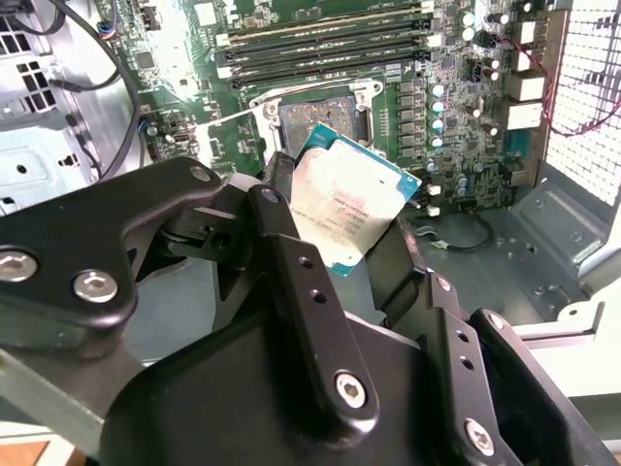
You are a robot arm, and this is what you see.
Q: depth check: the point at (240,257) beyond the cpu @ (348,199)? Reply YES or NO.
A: NO
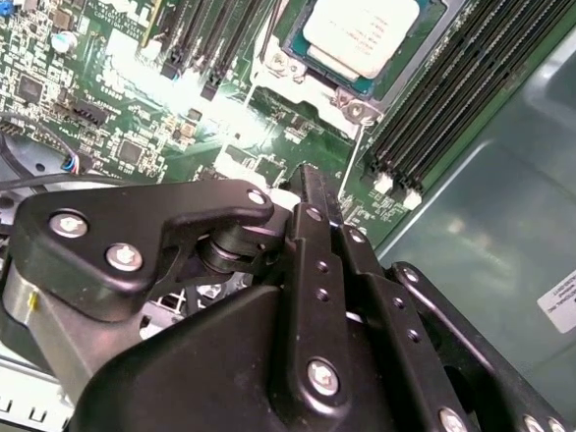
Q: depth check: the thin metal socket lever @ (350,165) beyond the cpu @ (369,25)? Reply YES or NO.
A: YES
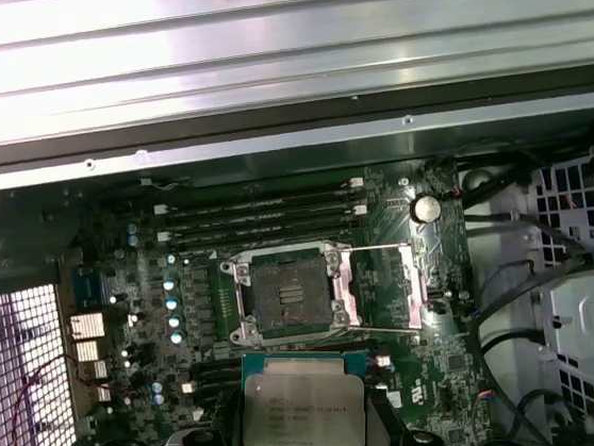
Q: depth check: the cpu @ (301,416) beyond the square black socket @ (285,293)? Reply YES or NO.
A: NO
